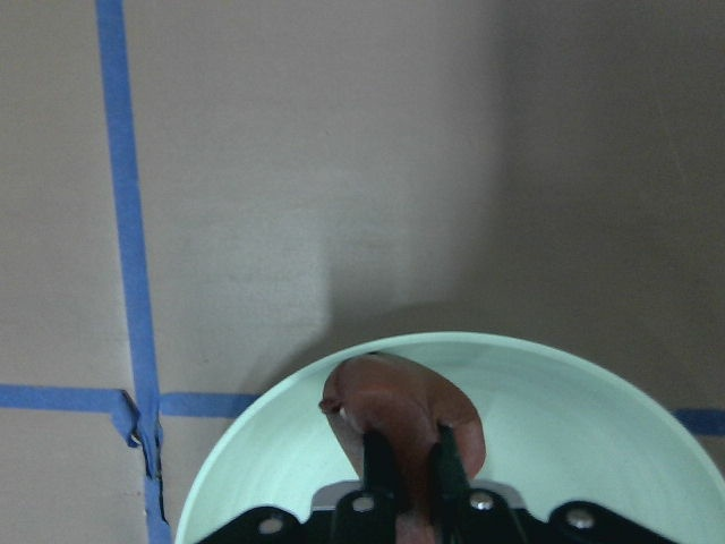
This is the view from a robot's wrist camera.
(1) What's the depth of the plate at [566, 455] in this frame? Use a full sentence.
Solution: From the look of it, the plate at [566, 455] is 0.187 metres from the camera.
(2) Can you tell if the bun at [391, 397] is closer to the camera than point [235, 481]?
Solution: yes
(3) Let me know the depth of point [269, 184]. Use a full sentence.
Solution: Point [269, 184] has a depth from the camera of 0.187 metres.
